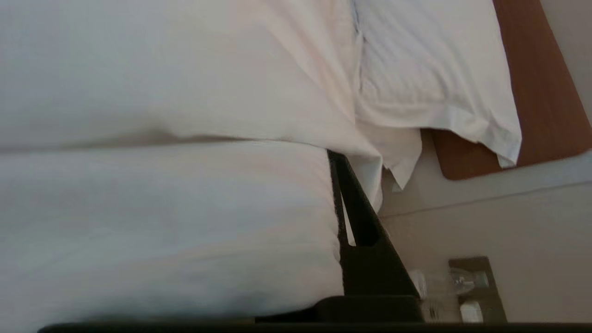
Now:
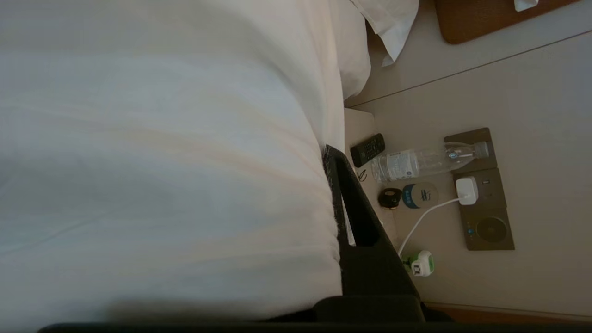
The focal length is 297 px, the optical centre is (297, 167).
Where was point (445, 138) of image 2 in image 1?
[449, 262]
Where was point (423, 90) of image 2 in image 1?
[428, 215]
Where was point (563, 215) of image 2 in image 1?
out of view
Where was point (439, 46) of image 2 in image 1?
[440, 180]
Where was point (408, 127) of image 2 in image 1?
[415, 246]
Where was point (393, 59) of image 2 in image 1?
[401, 187]
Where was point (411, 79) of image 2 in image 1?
[418, 204]
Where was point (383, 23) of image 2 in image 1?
[392, 161]
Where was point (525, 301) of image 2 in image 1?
out of view
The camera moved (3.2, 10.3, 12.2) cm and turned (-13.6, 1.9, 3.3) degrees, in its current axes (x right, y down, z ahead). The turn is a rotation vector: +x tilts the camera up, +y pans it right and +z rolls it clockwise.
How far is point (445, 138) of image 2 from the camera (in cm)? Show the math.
Match in image 1: (449, 262)
Lens distortion: small
With the camera's turn undone = (449, 262) rotated by (13.6, -1.9, -3.3) degrees = (434, 180)
Disparity in y = 180 - 138 = 42 px
Pixels from centre = 180 - 167 = 13 px
Depth = (focal length * move down - pixels from centre * move ahead) / disparity = (297 * 10.3 - 13 * 12.2) / 42 = (3059.1 - 158.6) / 42 = 2900.5 / 42 = 69.1 cm
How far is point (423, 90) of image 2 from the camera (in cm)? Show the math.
Match in image 1: (428, 215)
Lens distortion: small
With the camera's turn undone = (428, 215) rotated by (13.6, -1.9, -3.3) degrees = (416, 137)
Disparity in y = 137 - 90 = 47 px
Pixels from centre = 137 - 167 = -30 px
Depth = (focal length * move down - pixels from centre * move ahead) / disparity = (297 * 10.3 - (-30) * 12.2) / 47 = (3059.1 - (-366)) / 47 = 3425.1 / 47 = 72.9 cm
